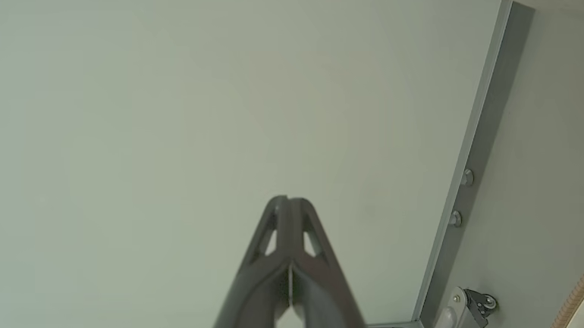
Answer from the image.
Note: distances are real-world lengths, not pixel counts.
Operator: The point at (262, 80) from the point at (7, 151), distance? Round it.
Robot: 18 inches
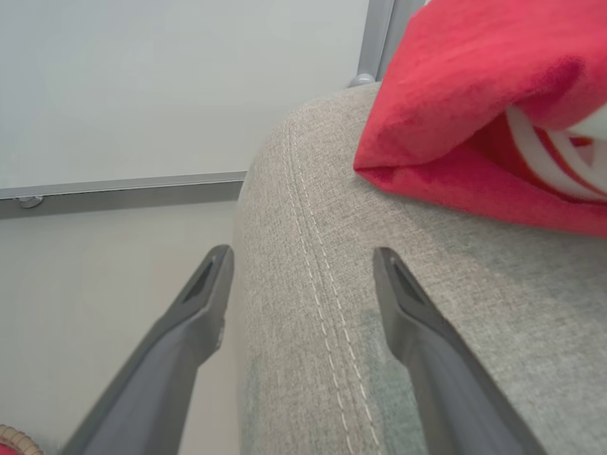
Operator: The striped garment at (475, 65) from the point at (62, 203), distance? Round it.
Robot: 28 inches
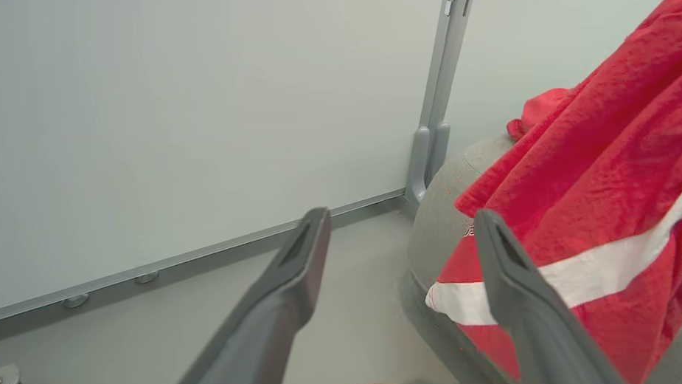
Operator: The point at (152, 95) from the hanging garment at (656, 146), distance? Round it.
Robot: 21 inches
